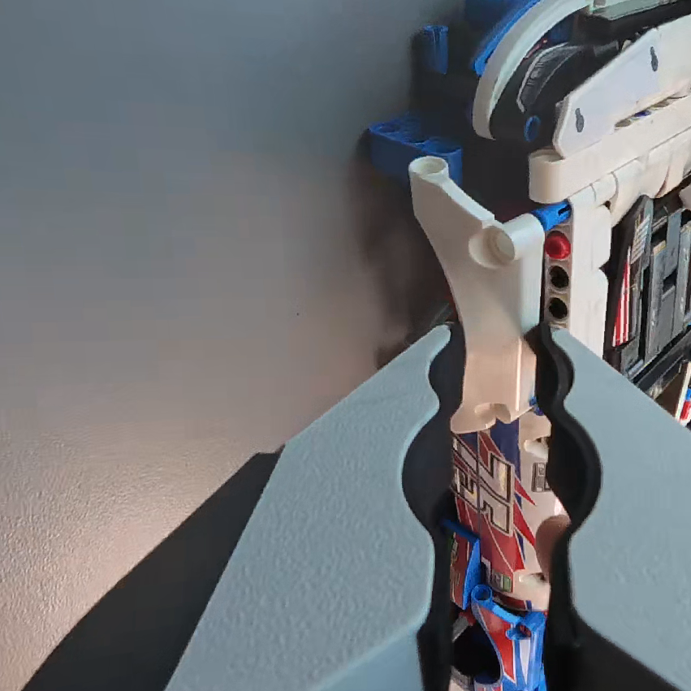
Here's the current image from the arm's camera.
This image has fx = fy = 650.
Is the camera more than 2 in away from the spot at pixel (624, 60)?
Yes.

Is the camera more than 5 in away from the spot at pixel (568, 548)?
No.

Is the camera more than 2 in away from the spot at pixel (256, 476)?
Yes.

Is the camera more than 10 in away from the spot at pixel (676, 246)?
No.

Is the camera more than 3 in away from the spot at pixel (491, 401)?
Yes.

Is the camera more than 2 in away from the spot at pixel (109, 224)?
Yes.

